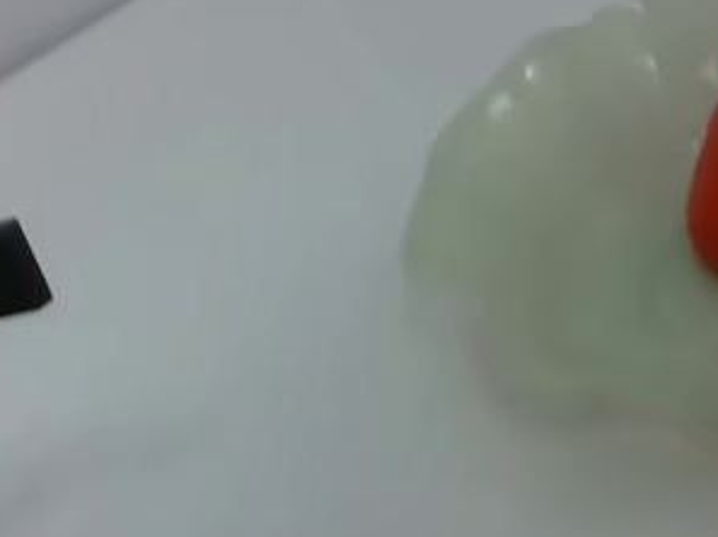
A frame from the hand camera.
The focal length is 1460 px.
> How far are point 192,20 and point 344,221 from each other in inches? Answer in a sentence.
From point 192,20 to point 344,221 it is 9.4 inches.
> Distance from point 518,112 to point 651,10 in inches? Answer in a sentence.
The vector from point 651,10 to point 518,112 has a length of 2.4 inches.
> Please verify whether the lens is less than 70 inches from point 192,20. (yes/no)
yes
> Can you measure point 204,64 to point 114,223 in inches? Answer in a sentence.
Point 204,64 and point 114,223 sit about 5.0 inches from each other.
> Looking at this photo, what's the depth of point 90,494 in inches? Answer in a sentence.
Seen from the camera, point 90,494 lies at a depth of 19.1 inches.
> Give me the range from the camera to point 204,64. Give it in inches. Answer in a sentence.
The distance between the lens and point 204,64 is 28.4 inches.
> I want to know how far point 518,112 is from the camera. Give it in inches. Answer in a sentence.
In camera coordinates, point 518,112 has a depth of 19.6 inches.
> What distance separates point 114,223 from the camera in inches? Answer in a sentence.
Point 114,223 lies at roughly 24.7 inches from the camera.
